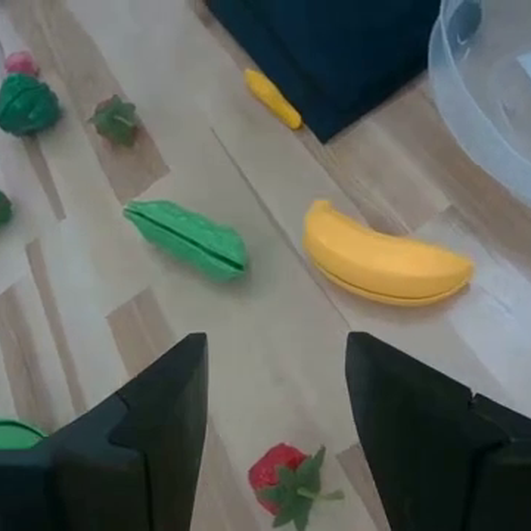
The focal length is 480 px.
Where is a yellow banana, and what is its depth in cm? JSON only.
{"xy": [400, 272], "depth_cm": 24.1}
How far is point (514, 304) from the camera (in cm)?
24.4
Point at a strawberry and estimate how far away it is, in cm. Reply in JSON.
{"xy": [285, 471], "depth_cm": 22.9}
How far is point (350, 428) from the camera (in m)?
0.252
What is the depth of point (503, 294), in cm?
24.8
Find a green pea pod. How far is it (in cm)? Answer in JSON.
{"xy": [204, 242], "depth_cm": 29.2}
